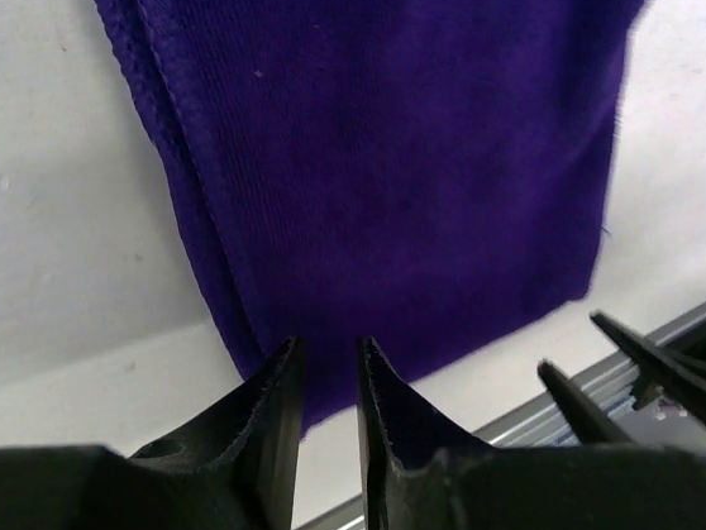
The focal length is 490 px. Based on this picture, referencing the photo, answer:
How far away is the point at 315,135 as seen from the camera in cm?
12.8

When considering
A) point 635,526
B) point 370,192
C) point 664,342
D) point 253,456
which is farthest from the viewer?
point 664,342

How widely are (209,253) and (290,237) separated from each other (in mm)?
22

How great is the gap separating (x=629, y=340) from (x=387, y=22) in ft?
0.43

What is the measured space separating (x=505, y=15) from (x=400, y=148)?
46 millimetres

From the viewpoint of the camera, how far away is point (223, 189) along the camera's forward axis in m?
0.12

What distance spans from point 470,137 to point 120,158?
9.9 centimetres

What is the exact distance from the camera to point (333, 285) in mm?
155

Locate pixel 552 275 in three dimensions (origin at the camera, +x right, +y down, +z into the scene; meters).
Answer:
(0.083, 0.004, 0.205)

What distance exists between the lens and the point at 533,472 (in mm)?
32

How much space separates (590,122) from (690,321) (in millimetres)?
322

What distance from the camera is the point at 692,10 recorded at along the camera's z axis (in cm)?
18.5

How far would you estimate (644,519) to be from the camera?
30 millimetres

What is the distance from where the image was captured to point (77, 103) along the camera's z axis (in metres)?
0.11

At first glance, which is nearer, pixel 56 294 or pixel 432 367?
pixel 56 294

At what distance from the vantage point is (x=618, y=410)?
1.387 ft

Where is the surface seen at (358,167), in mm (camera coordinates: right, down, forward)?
(2, -27, 139)

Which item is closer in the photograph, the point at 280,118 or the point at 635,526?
the point at 635,526

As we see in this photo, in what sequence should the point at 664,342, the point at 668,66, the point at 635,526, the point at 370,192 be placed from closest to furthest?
the point at 635,526 < the point at 370,192 < the point at 668,66 < the point at 664,342

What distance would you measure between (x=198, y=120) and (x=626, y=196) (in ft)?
0.70

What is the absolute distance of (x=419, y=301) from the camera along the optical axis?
17.8 cm

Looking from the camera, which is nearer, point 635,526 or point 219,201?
point 635,526

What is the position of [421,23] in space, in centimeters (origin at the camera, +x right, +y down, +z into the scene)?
(1.7, -6.1, 12.3)
